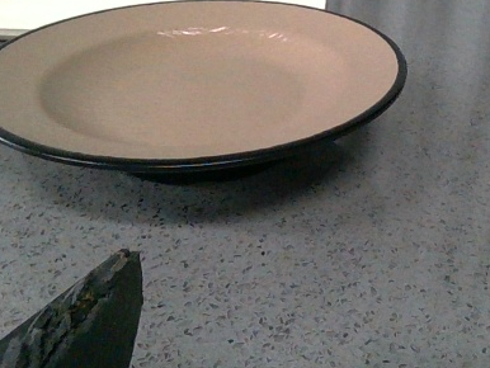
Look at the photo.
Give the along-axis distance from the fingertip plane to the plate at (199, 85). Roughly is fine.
8 in
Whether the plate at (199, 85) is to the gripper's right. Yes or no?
no
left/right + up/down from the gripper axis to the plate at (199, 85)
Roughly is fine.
left: 3 in and down: 2 in
